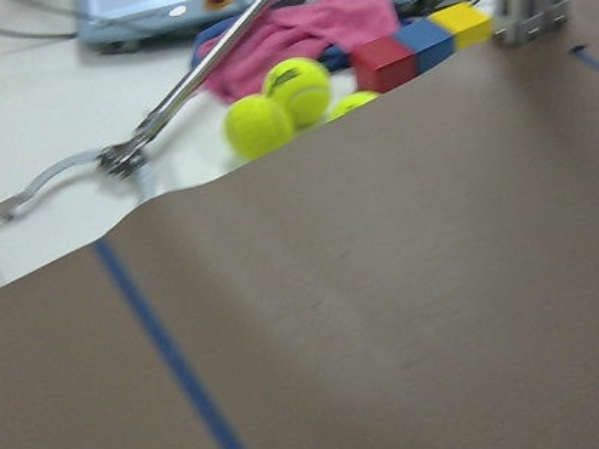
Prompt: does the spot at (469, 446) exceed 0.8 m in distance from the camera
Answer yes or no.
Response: No

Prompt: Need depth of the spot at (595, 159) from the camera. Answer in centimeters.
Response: 45.0 cm

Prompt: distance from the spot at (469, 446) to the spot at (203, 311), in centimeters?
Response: 17.1 cm

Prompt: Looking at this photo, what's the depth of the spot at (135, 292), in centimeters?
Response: 42.2 cm

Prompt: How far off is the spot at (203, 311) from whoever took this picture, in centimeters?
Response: 40.5 cm

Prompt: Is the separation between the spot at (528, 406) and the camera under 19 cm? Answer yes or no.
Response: No

